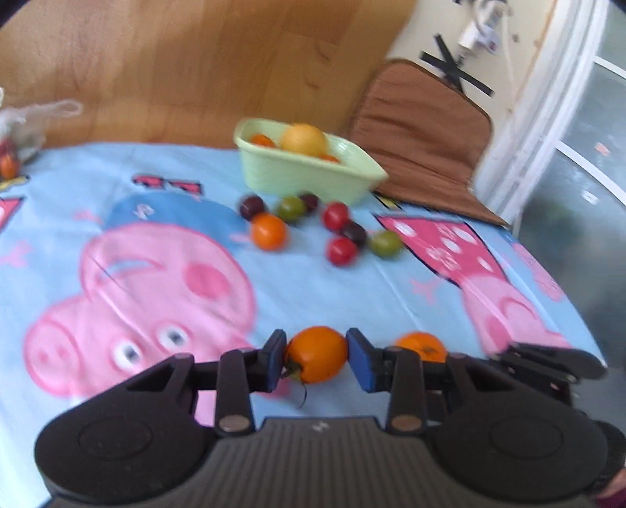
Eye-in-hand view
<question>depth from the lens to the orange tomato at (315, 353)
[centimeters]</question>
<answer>14</answer>
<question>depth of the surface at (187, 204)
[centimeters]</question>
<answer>24</answer>
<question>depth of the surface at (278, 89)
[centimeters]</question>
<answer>38</answer>
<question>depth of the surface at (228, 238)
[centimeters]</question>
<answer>22</answer>
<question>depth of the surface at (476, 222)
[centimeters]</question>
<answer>46</answer>
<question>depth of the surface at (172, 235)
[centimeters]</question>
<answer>20</answer>
